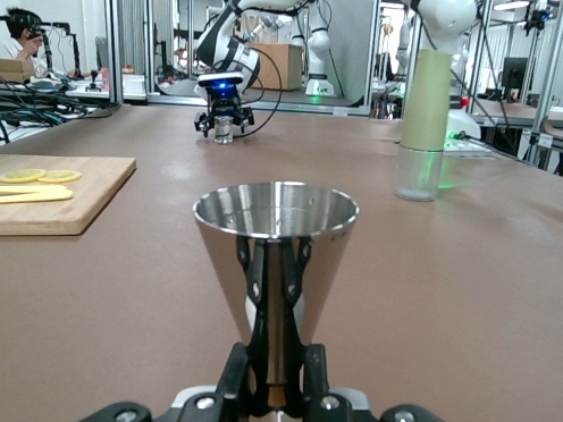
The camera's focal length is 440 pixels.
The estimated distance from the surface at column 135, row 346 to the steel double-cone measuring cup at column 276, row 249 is 24.3 cm.
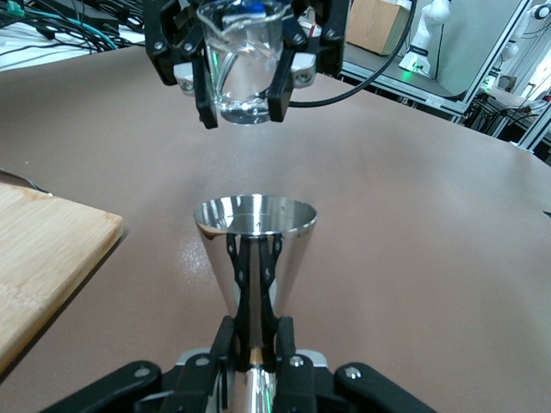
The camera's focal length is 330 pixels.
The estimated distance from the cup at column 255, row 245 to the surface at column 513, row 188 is 81.6 cm.
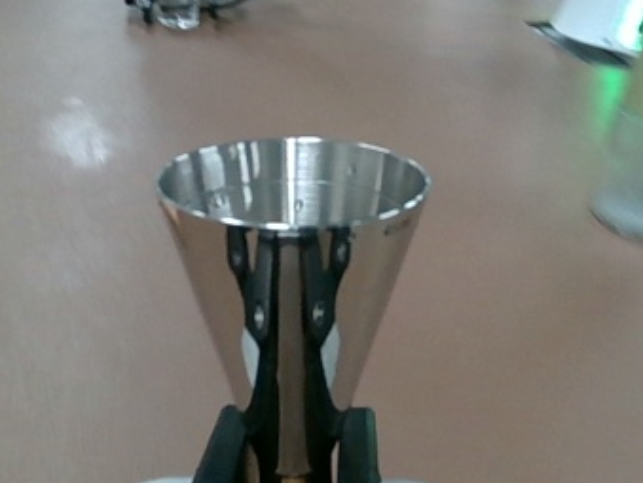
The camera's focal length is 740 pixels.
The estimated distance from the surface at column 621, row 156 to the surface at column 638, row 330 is 14.3 cm.
